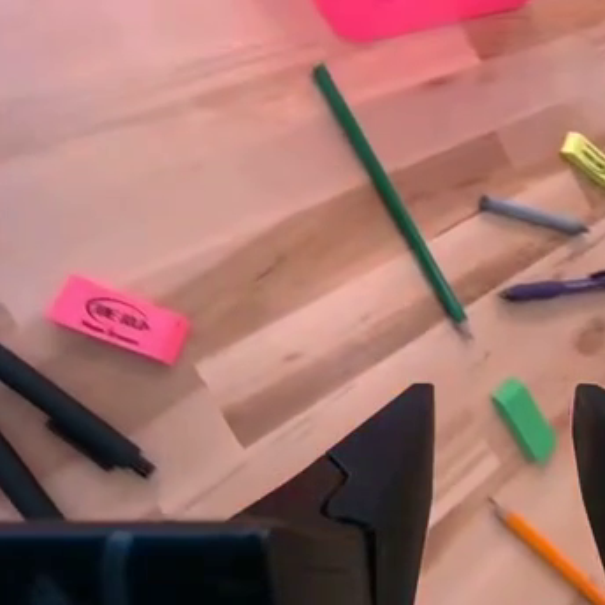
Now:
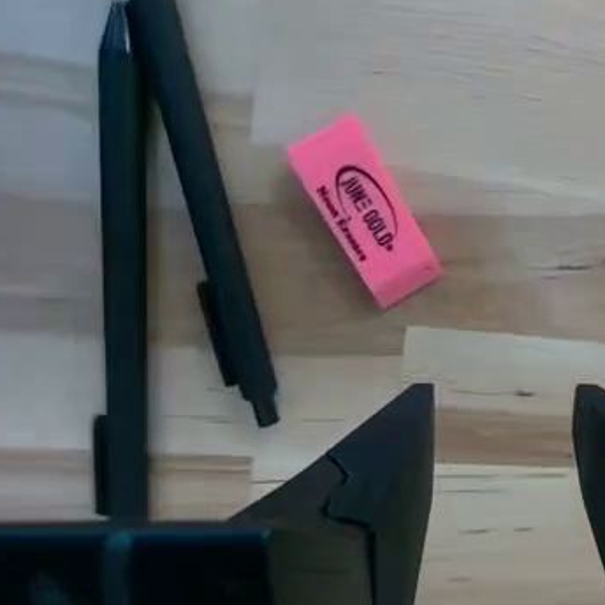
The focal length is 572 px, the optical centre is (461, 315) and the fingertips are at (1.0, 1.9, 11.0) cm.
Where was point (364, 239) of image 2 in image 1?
[129, 332]
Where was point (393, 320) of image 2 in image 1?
[184, 367]
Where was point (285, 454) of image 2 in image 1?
[176, 486]
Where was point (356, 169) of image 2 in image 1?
[95, 299]
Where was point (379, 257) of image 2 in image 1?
[146, 337]
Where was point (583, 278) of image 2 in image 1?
[275, 275]
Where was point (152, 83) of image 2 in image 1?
out of view
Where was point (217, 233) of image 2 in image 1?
[38, 388]
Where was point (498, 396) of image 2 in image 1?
[277, 368]
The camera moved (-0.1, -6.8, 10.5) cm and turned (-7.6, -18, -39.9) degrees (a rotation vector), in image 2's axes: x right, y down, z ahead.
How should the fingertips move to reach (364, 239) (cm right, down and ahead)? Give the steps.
Same point in image 1: (129, 332)
Lens distortion: small
Corrected for the turn = (129, 332) rotated by (7.6, 18, 39.9) degrees = (403, 121)
Shift in y = 121 - 239 = -118 px
Pixels from centre = 121 - 315 = -194 px
Depth = (focal length * move down - pixels from centre * move ahead) / shift = (572 * (-6.8) - (-194) * 10.5) / (-118) = (-3889.6 - (-2037)) / (-118) = -1852.6 / (-118) = 15.7 cm
Right of the camera = (x - centre x) * depth / focal length = (364 - 461) * 15.7 / 572 = -2.7 cm
Down from the camera = (y - centre y) * depth / focal length = (239 - 315) * 15.7 / 572 = -2.1 cm
Offset = (right, down, depth) - fingertips = (-2.7, -2.1, 15.7) - (1.0, 1.9, 11.0) = (-3.7, -4.0, 4.7) cm
Would closing now pinch that exact spot? no
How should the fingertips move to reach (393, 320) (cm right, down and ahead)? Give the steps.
Same point in image 1: (184, 367)
Lens distortion: small
Corrected for the turn = (184, 367) rotated by (7.6, 18, 39.9) degrees = (420, 177)
Shift in y = 177 - 320 = -143 px
Pixels from centre = 177 - 315 = -138 px
Depth = (focal length * move down - pixels from centre * move ahead) / shift = (572 * (-6.8) - (-138) * 10.5) / (-143) = (-3889.6 - (-1449)) / (-143) = -2440.6 / (-143) = 17.1 cm
Right of the camera = (x - centre x) * depth / focal length = (393 - 461) * 17.1 / 572 = -2.0 cm
Down from the camera = (y - centre y) * depth / focal length = (320 - 315) * 17.1 / 572 = 0.1 cm
Offset = (right, down, depth) - fingertips = (-2.0, 0.1, 17.1) - (1.0, 1.9, 11.0) = (-3.0, -1.8, 6.1) cm
Would closing now pinch that exact spot? no
